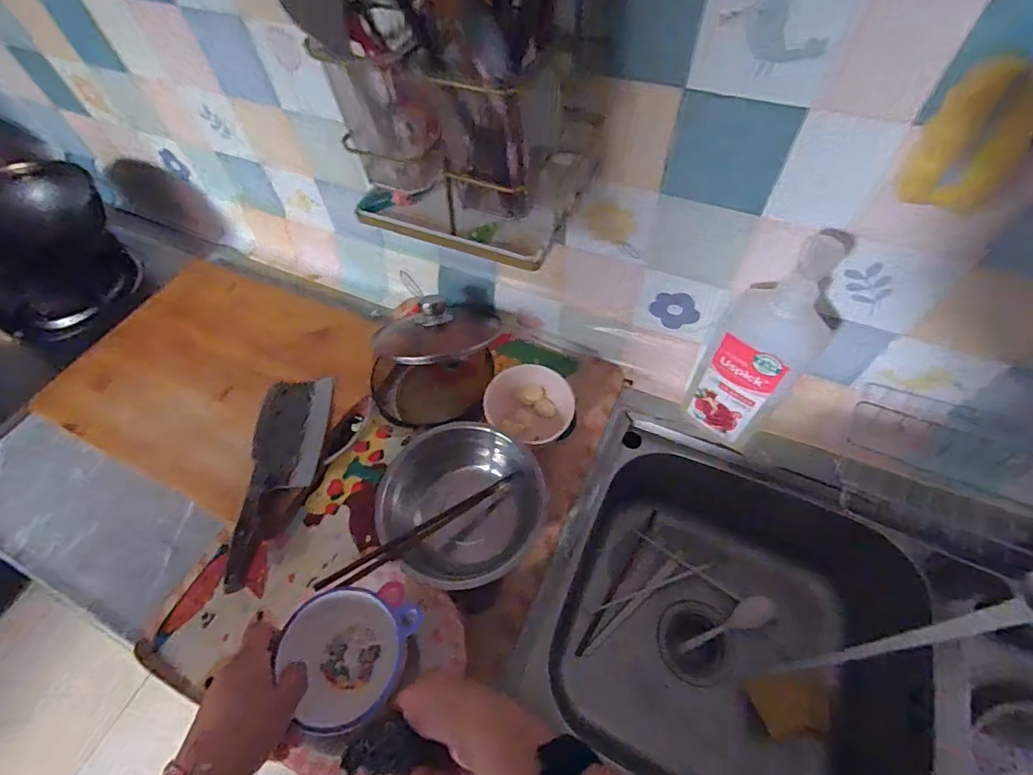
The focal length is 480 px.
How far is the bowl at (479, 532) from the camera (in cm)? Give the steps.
Opposite edges: (374, 504), (547, 504)
True size ≈ 20.1 cm
Size in pixels = 547 - 374 = 173 px
Depth = focal length · true size / size in pixels = 480 · 20.1 / 173 = 55.8 cm
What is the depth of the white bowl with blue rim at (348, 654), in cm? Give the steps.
Opposite edges: (364, 589), (306, 735)
True size ≈ 14.3 cm
Size in pixels = √((364 - 306)² + (735 - 589)²) = 157 px
Depth = focal length · true size / size in pixels = 480 · 14.3 / 157 = 43.7 cm
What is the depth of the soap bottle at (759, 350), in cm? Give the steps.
Opposite edges: (850, 235), (695, 423)
True size ≈ 26.3 cm
Size in pixels = √((850 - 695)² + (423 - 235)²) = 244 px
Depth = focal length · true size / size in pixels = 480 · 26.3 / 244 = 51.7 cm
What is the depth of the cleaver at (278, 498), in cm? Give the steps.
Opposite edges: (285, 381), (238, 590)
True size ≈ 27.4 cm
Size in pixels = √((285 - 238)² + (590 - 381)²) = 214 px
Depth = focal length · true size / size in pixels = 480 · 27.4 / 214 = 61.5 cm
